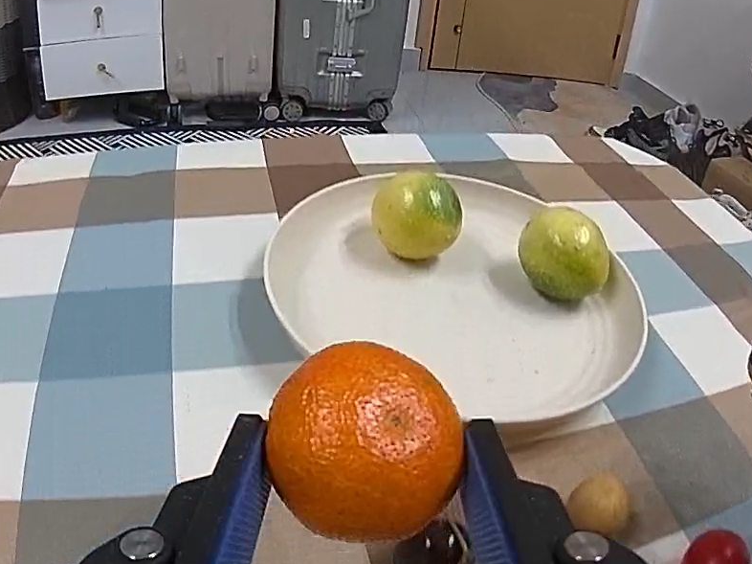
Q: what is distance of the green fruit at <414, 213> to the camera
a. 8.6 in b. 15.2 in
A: b
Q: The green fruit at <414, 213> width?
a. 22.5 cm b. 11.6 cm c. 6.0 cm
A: c
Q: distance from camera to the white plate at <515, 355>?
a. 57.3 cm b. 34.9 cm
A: b
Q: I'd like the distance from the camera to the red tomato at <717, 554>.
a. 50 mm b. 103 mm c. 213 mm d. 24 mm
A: c
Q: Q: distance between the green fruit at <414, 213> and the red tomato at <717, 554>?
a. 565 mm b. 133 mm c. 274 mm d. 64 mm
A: c
